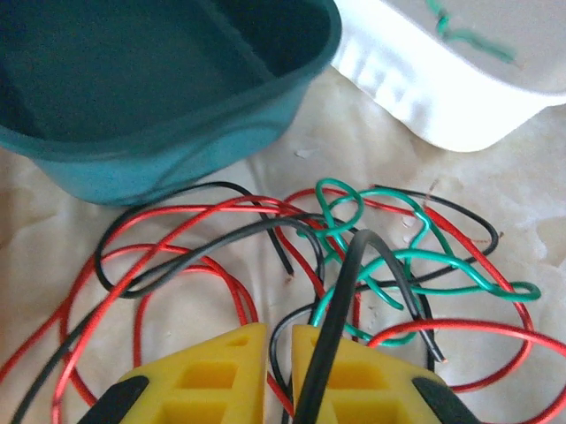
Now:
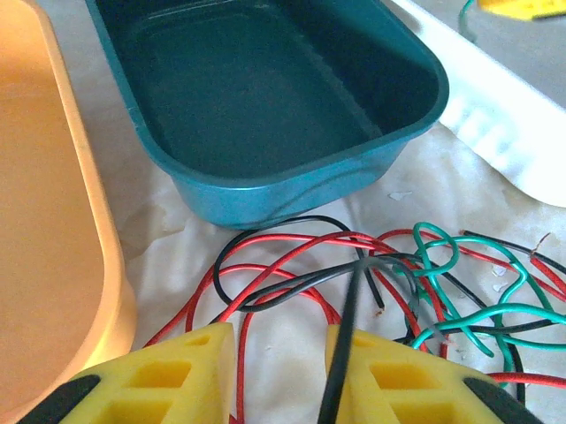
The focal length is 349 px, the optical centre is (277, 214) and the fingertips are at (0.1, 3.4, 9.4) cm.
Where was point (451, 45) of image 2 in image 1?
out of view
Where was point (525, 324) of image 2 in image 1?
[433, 273]
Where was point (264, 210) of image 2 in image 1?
[147, 178]
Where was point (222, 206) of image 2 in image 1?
[97, 179]
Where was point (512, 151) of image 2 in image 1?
[410, 98]
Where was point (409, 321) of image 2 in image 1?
[314, 285]
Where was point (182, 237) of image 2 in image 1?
[56, 222]
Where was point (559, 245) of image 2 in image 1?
[463, 189]
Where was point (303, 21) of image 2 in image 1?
out of view
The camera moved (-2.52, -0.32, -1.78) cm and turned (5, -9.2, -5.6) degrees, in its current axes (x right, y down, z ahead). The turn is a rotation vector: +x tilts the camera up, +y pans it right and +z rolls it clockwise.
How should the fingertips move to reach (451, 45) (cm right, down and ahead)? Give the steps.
In image 1: out of view, so can't triangulate
Estimated depth ≈ 20.5 cm
Right of the camera ≈ 10.4 cm
Down from the camera ≈ -10.1 cm
From the fingertips = (right, down, depth) - fingertips = (10.4, -10.1, 20.5) - (0.1, 3.4, 9.4) = (10.3, -13.5, 11.1) cm
If I closed now, would that point be between the fingertips? no
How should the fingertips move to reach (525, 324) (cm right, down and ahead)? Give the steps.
In image 1: (433, 273)
Lens distortion: small, but the parallax is too slight for a reliable depth
Estimated depth ≈ 18.3 cm
Right of the camera ≈ 13.2 cm
Down from the camera ≈ 5.9 cm
From the fingertips = (right, down, depth) - fingertips = (13.2, 5.9, 18.3) - (0.1, 3.4, 9.4) = (13.1, 2.5, 8.9) cm
If I closed now, would that point be between the fingertips? no
